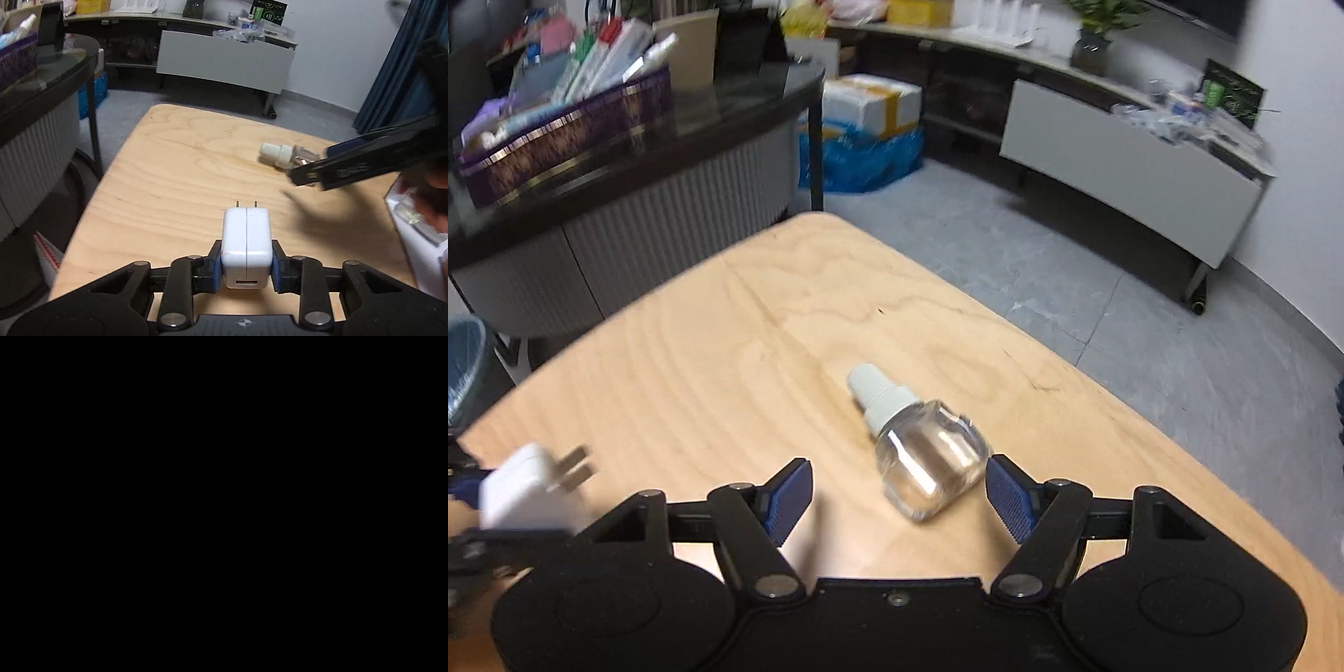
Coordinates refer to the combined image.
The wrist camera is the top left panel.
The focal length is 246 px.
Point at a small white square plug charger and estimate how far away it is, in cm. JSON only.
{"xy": [246, 245], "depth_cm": 12.4}
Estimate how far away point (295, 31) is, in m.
1.26
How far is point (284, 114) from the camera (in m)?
1.41
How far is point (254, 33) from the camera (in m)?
0.95
